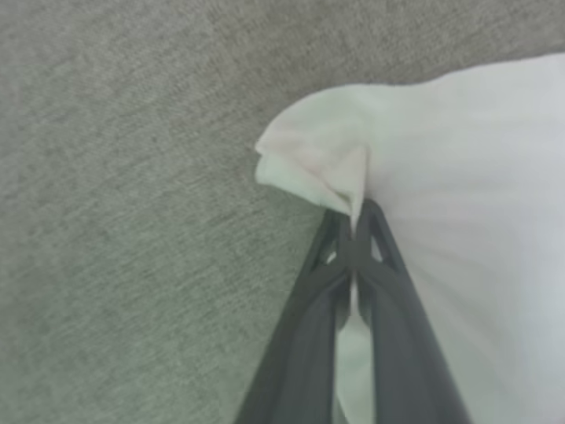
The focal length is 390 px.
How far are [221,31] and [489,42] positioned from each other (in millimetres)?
66

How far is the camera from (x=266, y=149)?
0.10 metres

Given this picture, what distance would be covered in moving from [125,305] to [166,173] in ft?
0.12

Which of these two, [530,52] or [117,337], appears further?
[117,337]

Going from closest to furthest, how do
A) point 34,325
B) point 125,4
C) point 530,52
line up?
point 530,52
point 125,4
point 34,325

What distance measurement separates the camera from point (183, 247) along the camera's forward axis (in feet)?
0.35

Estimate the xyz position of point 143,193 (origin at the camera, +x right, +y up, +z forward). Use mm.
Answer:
(-35, 5, 107)

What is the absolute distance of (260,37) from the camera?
9.4cm

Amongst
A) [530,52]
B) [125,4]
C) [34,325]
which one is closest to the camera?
[530,52]

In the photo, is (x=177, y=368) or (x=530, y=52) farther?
(x=177, y=368)

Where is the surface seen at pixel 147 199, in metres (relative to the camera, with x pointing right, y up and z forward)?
(-0.034, 0.004, 0.107)

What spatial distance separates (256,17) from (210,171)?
3.9 centimetres

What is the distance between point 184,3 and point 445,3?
0.06 meters

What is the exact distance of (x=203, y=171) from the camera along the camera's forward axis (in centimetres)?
10.2

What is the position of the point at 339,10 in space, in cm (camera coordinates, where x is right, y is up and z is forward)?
(1.3, 4.9, 8.8)

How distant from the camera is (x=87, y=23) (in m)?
0.10

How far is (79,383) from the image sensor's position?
12.1 centimetres

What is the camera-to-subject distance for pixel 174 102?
0.10m

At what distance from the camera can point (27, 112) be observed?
0.11 m

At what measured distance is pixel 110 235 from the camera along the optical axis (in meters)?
0.11

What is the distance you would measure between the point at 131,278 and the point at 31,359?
3.9cm

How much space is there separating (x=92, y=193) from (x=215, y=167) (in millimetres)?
33
